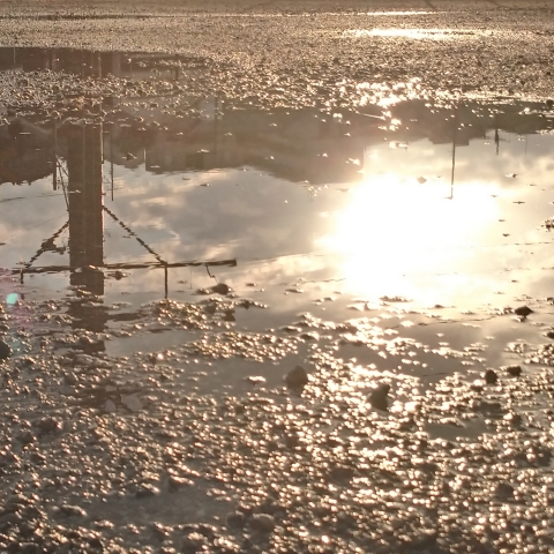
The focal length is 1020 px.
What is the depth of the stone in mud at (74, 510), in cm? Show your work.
Endpoints: (59, 510), (85, 511)
True span ≈ 10.1 cm
Apparent span = sqrt((85 - 59)^2 + (511 - 510)^2) = 26 px
Depth = focal length * true span / apparent span = 1020 * 10.1 / 26 = 396.2 cm
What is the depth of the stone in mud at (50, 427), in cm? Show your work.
Endpoints: (36, 426), (61, 426)
True span ≈ 11.1 cm
Apparent span = 61 - 36 = 25 px
Depth = focal length * true span / apparent span = 1020 * 11.1 / 25 = 452.9 cm
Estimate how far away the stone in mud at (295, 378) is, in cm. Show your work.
Endpoints: (285, 378), (308, 378)
True span ≈ 11.2 cm
Apparent span = 308 - 285 = 23 px
Depth = focal length * true span / apparent span = 1020 * 11.2 / 23 = 496.7 cm
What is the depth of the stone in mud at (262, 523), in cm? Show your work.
Endpoints: (249, 522), (274, 522)
True span ≈ 9.3 cm
Apparent span = 274 - 249 = 25 px
Depth = focal length * true span / apparent span = 1020 * 9.3 / 25 = 379.4 cm
